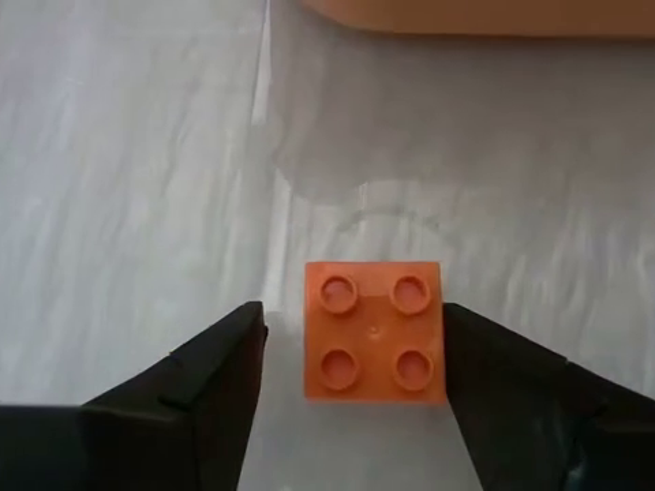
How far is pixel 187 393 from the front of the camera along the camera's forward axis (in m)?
0.062

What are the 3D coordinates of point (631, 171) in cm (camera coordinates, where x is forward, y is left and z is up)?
(13.0, -8.5, 2.1)

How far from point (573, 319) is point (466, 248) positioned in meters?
0.033

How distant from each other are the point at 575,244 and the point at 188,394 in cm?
11.0

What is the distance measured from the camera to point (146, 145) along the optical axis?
135mm

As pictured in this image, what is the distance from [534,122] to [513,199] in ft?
0.083

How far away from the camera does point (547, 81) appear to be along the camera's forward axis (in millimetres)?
137

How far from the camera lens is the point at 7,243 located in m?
0.128

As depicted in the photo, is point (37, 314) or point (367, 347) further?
point (37, 314)

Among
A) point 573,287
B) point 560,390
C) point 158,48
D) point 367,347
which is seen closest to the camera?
point 560,390

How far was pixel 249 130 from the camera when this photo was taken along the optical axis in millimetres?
135

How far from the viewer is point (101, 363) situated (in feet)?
0.393

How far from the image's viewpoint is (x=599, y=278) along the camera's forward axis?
0.123 metres

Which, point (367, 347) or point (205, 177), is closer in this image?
point (367, 347)

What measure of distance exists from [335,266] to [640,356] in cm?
8.3

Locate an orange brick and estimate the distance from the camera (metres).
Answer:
[374, 332], 0.101 metres

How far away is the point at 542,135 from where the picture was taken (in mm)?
133

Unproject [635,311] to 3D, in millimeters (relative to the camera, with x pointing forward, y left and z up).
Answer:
(121, -81, -17)
